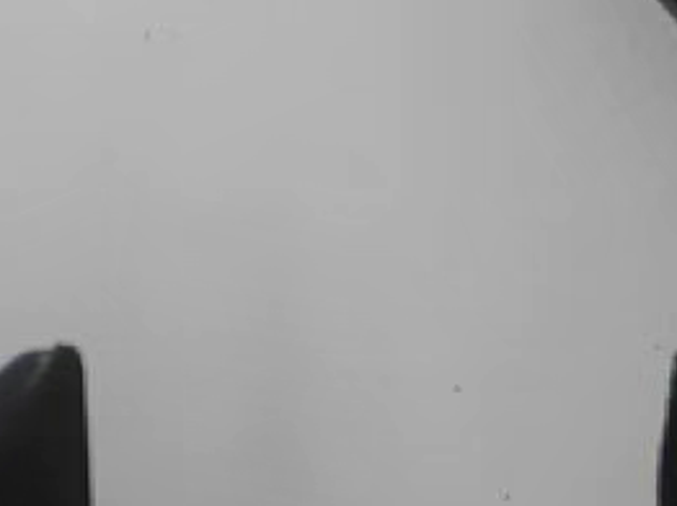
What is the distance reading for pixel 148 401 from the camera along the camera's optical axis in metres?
0.38

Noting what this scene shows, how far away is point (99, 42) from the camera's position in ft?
1.49

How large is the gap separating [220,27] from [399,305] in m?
0.13

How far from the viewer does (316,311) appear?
0.40 m

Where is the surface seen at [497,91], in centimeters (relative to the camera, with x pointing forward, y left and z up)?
(44.8, -5.7, 5.7)

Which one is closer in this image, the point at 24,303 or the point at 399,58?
the point at 24,303

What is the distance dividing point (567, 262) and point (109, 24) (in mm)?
186

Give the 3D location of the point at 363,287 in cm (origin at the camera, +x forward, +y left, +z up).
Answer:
(40.2, -0.8, -1.1)

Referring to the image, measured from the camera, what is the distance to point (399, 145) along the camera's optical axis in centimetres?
43.3

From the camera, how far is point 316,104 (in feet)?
1.45

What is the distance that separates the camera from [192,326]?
0.39m

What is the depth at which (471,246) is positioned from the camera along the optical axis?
0.41 m

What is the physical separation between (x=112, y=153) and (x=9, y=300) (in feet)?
0.21

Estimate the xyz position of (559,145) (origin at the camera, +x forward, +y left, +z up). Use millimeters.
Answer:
(435, -76, 37)

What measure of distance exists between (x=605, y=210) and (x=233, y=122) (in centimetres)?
12.9

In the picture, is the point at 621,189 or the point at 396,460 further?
the point at 621,189

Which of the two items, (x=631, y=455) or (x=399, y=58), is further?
(x=399, y=58)

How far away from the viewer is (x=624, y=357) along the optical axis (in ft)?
1.28

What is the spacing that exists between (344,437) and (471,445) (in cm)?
3.6

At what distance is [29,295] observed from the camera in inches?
15.57

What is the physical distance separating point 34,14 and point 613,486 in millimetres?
259
